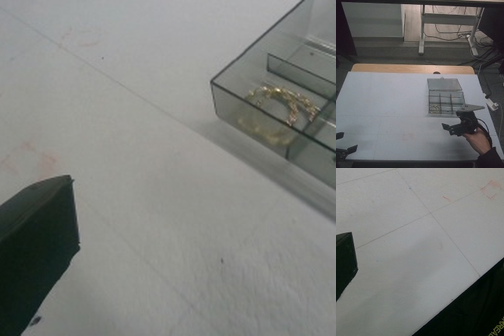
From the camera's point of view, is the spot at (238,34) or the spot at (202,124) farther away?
The spot at (238,34).
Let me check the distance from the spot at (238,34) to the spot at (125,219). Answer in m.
0.20 meters.
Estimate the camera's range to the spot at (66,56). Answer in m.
0.32 meters.
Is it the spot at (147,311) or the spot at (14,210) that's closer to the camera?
The spot at (14,210).
